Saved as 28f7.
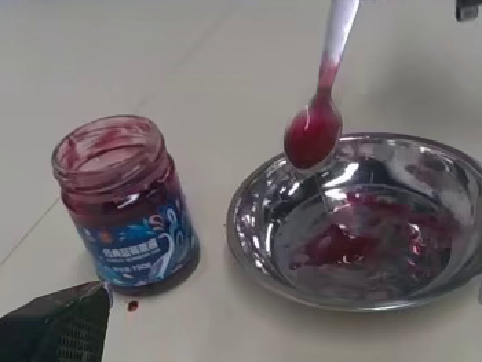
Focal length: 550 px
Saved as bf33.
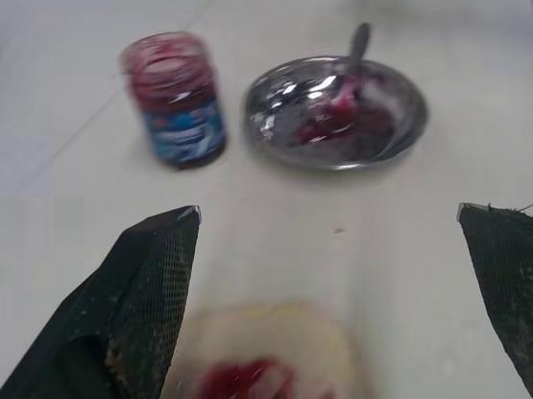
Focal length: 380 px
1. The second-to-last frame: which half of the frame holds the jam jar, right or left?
left
